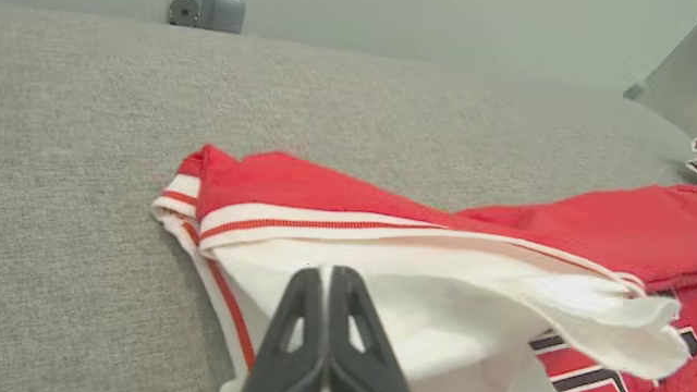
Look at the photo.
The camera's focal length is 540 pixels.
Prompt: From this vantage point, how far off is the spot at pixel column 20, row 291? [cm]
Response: That's 15.9 centimetres.

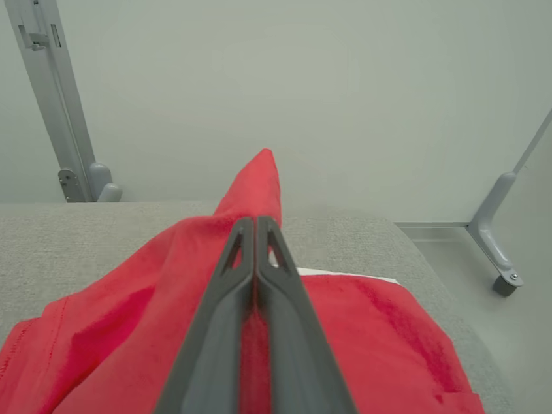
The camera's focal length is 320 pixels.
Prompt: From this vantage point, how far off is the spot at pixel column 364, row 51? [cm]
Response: That's 60.3 centimetres.

